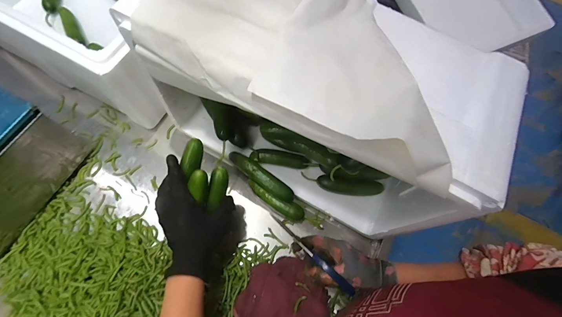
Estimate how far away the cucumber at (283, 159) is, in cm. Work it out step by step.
Endpoints: (251, 152), (309, 163)
Physical span: about 11.5 cm
Span in the image = sqrt((309 - 251)^2 + (163 - 152)^2) = 59 px
Focal length: about 270 px
Distance from the camera = focal length * physical span / span in the image = 270 * 11.5 / 59 = 52.6 cm
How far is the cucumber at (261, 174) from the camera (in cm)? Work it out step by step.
Endpoints: (230, 152), (293, 200)
Physical span: about 14.9 cm
Span in the image = sqrt((293 - 230)^2 + (200 - 152)^2) = 79 px
Distance from the camera = focal length * physical span / span in the image = 270 * 14.9 / 79 = 50.9 cm
